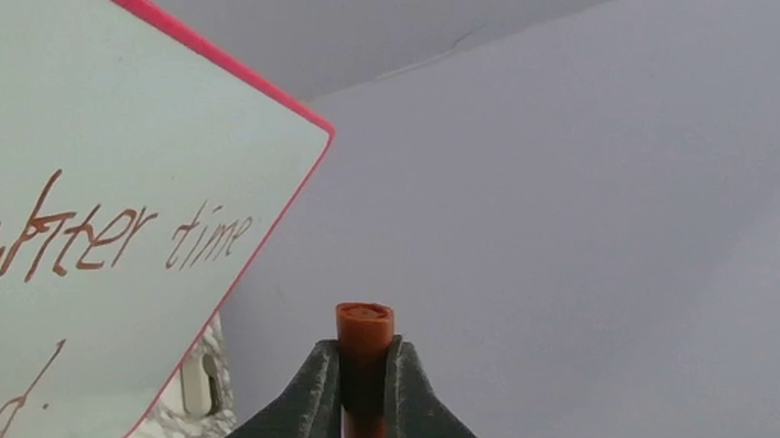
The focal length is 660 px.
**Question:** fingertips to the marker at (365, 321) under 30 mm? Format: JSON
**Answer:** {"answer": true}

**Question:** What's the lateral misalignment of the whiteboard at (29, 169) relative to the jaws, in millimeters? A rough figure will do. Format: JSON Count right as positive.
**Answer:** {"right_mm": -106}

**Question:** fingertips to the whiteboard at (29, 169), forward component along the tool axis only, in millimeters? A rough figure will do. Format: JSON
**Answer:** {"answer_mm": 74}

